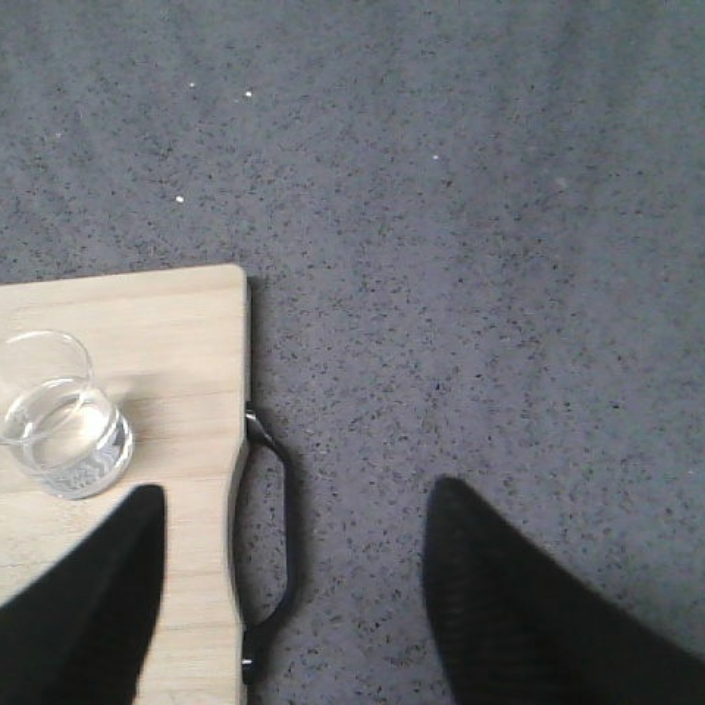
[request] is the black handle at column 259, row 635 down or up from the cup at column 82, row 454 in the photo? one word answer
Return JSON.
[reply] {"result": "down"}
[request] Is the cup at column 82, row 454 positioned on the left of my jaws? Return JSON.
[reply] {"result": true}
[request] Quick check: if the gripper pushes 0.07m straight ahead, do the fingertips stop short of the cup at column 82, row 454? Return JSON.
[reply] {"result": true}
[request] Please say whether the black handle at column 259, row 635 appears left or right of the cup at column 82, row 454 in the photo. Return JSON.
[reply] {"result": "right"}
